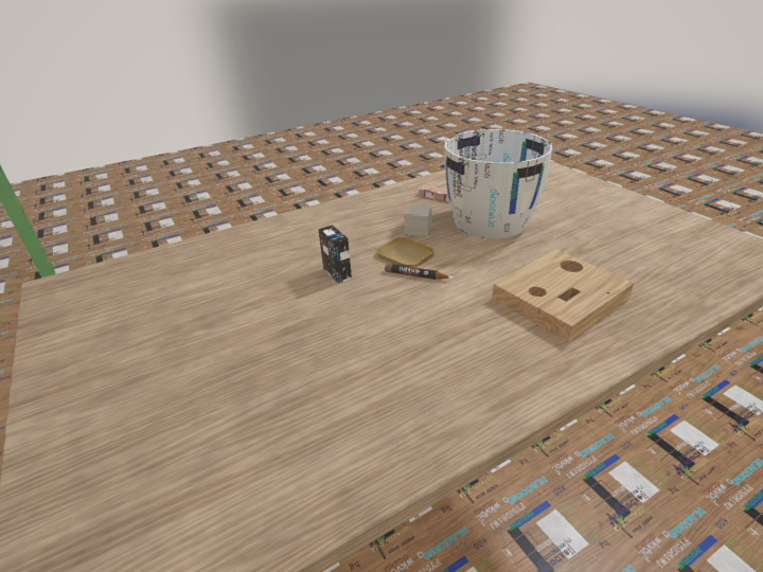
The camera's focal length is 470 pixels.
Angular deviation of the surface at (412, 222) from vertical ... 0°
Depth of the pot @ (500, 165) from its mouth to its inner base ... 17 centimeters
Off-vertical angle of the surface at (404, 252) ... 90°
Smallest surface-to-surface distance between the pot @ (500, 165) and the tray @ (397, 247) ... 10 centimeters
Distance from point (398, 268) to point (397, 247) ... 10 centimeters
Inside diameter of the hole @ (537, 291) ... 3 centimeters
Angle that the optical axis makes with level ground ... 34°
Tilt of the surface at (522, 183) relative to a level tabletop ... 87°
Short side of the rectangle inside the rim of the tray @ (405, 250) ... 8 centimeters
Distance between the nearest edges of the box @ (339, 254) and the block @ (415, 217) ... 17 centimeters
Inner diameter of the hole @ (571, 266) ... 4 centimeters
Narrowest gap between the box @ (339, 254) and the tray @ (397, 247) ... 8 centimeters
